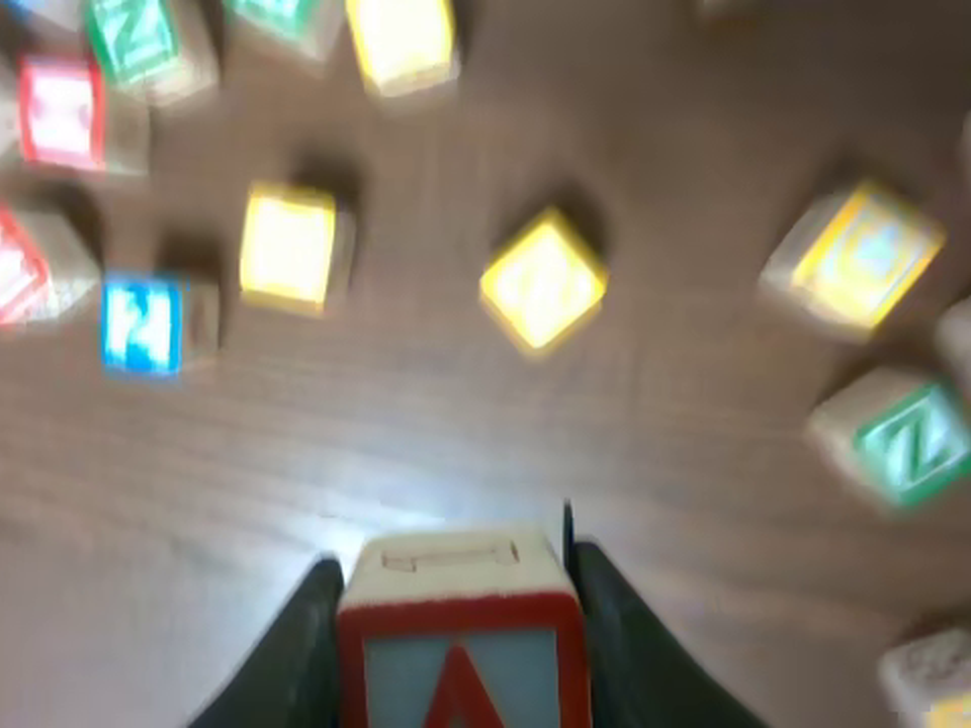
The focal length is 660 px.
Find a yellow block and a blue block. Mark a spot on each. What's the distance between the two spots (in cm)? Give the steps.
Yellow block: pixel (547, 280), depth ≈ 21.0 cm
Blue block: pixel (142, 296), depth ≈ 22.6 cm
Gap across the image ≈ 13.7 cm
Depth gap = 22.6 - 21.0 = 1.6 cm
Distance = sqrt(gap across the image^2 + depth gap^2) = sqrt(13.7^2 + 1.6^2) = 13.8 cm
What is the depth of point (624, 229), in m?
0.232
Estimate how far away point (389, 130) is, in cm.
23.8
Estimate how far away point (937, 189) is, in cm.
21.8
